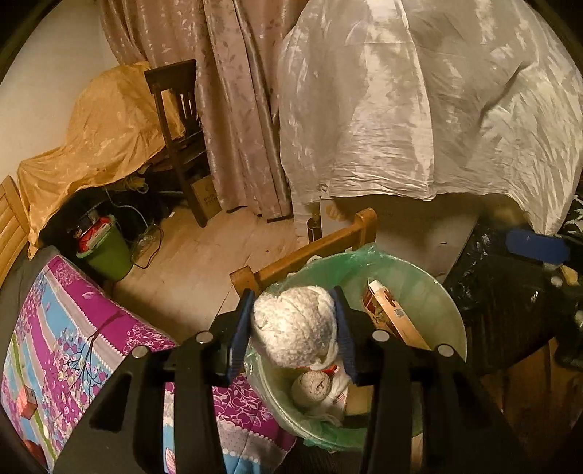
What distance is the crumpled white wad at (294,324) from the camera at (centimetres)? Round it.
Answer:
approximately 9 cm
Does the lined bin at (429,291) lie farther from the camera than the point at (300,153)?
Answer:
no
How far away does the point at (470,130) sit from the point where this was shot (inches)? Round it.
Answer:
approximately 12 in
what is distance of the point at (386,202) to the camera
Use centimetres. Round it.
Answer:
approximately 55 cm
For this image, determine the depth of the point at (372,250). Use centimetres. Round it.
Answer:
approximately 28 cm
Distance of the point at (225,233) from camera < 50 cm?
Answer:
no
